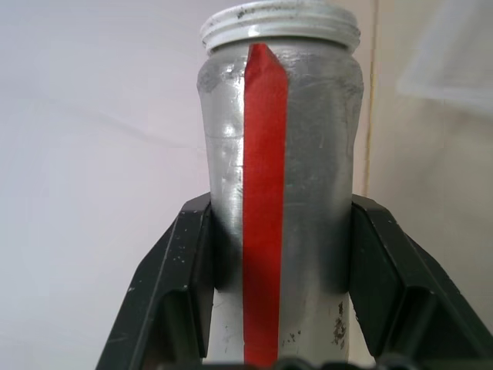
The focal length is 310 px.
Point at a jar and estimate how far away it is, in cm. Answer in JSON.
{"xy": [280, 178], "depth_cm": 6.9}
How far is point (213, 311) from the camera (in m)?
0.083
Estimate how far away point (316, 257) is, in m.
0.075
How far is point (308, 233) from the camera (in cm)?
7.3
